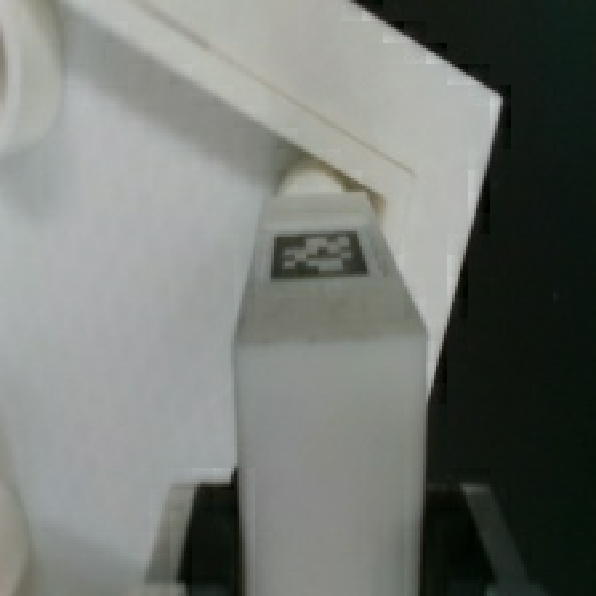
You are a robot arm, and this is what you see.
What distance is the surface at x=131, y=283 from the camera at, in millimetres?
approximately 170 millimetres
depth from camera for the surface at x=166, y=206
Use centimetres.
approximately 16.5 centimetres
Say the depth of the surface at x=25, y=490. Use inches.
approximately 7.4 inches
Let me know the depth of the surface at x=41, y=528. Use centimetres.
approximately 19.0 centimetres
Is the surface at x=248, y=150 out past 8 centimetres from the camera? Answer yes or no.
yes
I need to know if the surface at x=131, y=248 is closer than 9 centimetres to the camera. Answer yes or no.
no
